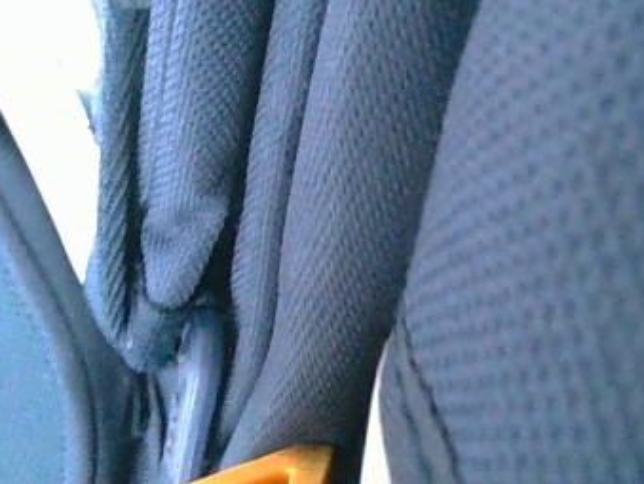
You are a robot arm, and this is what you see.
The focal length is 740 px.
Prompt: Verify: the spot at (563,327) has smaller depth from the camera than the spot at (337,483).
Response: yep

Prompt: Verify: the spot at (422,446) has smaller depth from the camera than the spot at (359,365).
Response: yep

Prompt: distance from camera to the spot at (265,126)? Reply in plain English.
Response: 92 millimeters.

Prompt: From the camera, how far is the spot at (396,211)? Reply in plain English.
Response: 81 millimeters, roughly.

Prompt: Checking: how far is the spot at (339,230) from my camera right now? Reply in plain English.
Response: It's about 83 millimeters away.

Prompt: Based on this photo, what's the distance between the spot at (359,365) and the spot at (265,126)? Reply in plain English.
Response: Approximately 31 millimeters.

